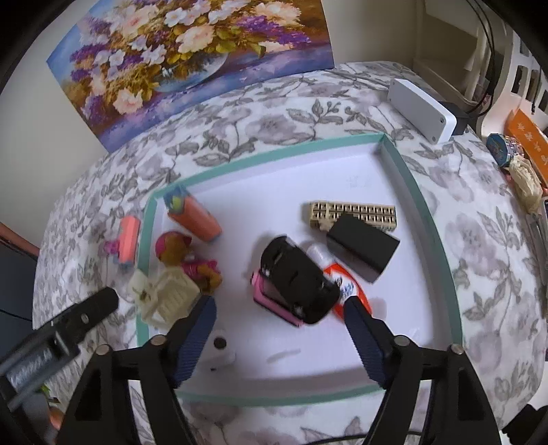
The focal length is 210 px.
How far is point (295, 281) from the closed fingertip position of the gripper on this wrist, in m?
0.018

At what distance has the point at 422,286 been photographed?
0.151 m

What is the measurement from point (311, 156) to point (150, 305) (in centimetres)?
20.5

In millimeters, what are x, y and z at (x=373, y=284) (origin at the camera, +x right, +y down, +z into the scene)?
(81, 37, 163)

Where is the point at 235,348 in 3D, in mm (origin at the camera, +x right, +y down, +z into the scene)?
(-38, 95, 168)

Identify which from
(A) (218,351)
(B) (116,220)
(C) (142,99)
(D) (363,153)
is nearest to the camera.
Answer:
(A) (218,351)

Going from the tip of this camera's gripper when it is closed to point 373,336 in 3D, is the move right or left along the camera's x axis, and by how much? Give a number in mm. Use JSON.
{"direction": "right", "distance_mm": 38}

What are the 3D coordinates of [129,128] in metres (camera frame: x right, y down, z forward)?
(-0.350, -0.267, 0.352)

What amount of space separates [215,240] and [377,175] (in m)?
0.184

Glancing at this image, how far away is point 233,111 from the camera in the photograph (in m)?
0.293

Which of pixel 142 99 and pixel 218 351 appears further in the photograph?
pixel 142 99

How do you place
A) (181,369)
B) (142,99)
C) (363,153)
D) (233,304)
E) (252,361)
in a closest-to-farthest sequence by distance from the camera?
(181,369) → (252,361) → (233,304) → (363,153) → (142,99)

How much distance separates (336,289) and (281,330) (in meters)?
0.071

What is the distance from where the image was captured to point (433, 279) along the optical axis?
5.79 inches

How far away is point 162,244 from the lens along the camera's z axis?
0.180 meters

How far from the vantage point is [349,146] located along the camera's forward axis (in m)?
0.202

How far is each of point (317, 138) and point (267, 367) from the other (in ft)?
0.835

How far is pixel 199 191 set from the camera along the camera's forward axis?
23.8 cm

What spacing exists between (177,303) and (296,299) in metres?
0.091

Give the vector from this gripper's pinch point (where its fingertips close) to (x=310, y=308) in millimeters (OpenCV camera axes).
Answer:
(19, 5, -4)

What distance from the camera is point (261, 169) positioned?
0.223 meters

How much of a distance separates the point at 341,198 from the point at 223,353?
0.173m

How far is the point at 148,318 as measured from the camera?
0.425 feet

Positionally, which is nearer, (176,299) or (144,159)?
(176,299)

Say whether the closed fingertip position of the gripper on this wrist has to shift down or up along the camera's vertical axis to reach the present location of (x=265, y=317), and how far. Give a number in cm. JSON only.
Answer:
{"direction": "down", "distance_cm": 2.9}

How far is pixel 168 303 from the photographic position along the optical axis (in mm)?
139
